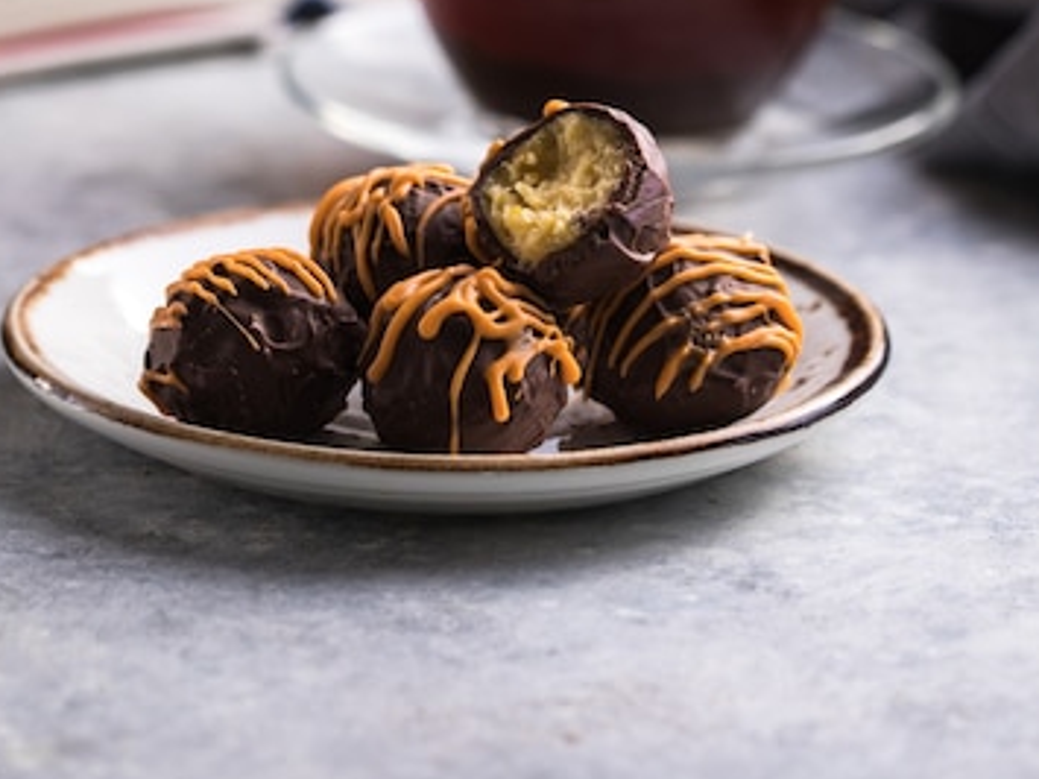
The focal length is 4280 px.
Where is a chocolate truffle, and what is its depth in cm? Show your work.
Pixel: (253, 347)
Edges: (144, 358), (364, 338)
Size in pixels = √((364 - 144)² + (358 - 338)²) = 221 px
True size ≈ 3.7 cm
Depth = focal length × true size / size in pixels = 4280 × 3.7 / 221 = 71.7 cm
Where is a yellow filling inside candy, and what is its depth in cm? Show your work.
Pixel: (554, 185)
Edges: (501, 241), (607, 127)
Size in pixels = √((607 - 501)² + (241 - 127)²) = 156 px
True size ≈ 2.6 cm
Depth = focal length × true size / size in pixels = 4280 × 2.6 / 156 = 71.3 cm
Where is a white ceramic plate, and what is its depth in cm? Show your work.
Pixel: (346, 455)
Edges: (13, 358), (838, 411)
Size in pixels = √((838 - 13)² + (411 - 358)²) = 827 px
True size ≈ 13.9 cm
Depth = focal length × true size / size in pixels = 4280 × 13.9 / 827 = 71.9 cm
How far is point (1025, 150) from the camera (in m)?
0.905
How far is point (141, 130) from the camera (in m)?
0.964
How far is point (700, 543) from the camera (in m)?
0.717
